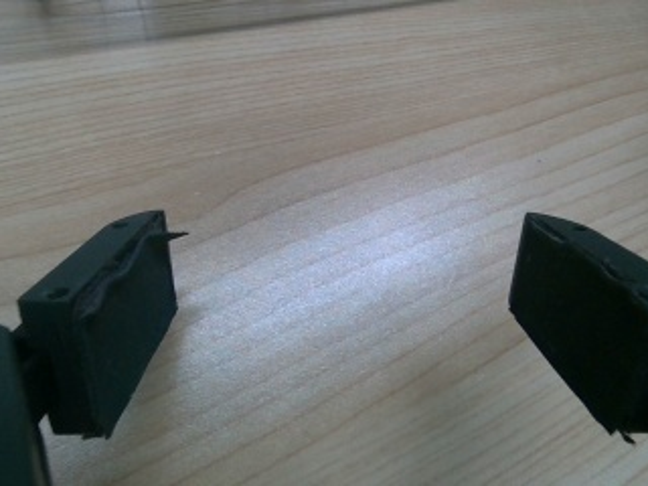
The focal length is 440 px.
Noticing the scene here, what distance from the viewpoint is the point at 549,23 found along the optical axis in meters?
0.20

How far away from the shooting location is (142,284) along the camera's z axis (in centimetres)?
8.5

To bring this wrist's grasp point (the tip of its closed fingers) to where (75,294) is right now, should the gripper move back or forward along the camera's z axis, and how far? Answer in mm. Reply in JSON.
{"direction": "back", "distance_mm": 42}

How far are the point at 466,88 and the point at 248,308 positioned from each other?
12.2 cm

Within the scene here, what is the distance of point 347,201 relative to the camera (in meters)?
0.14

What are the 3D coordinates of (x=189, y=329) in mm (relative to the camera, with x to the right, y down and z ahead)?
(-34, 22, 111)

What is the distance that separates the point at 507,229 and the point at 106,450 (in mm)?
129

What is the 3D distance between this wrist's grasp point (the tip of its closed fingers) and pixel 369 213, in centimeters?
3.2

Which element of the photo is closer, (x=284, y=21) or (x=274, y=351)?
(x=274, y=351)

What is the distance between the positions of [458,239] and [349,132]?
51 mm

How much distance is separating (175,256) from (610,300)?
0.10m

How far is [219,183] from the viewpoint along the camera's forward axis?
0.13m

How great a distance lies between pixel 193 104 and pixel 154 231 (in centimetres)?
6.8

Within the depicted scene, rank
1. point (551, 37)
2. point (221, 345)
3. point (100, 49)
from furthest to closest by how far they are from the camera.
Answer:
point (551, 37)
point (100, 49)
point (221, 345)

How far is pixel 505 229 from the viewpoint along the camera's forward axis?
145mm

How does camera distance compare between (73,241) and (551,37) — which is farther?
(551,37)

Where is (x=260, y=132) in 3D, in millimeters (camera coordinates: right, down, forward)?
(-21, -36, 143)

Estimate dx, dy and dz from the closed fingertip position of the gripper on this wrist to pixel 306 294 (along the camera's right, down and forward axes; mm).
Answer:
(-8, 19, 14)

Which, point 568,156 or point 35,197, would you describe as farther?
point 568,156

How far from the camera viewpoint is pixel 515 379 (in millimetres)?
122

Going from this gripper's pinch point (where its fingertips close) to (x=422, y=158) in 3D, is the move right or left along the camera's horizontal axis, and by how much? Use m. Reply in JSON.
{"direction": "right", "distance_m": 0.031}

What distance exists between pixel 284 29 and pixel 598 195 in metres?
0.13

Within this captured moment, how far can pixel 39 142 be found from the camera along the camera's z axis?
0.13 meters

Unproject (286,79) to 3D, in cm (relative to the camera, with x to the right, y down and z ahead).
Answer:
(-1.3, -5.8, 15.6)

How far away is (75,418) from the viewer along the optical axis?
0.07 m

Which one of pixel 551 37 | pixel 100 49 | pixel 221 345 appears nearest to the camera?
pixel 221 345

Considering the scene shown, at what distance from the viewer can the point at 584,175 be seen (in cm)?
16.3
